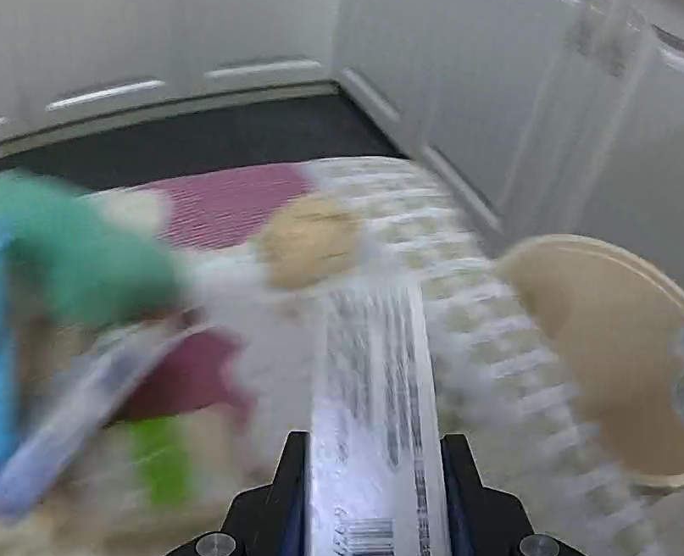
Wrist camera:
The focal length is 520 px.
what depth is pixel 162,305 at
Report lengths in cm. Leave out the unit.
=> 26.6
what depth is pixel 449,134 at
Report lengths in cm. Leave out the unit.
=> 110.3
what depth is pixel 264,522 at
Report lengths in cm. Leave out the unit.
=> 8.5
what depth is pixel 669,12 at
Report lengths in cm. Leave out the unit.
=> 53.5
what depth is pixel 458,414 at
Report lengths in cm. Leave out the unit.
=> 25.6
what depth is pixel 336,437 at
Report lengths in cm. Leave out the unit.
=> 10.0
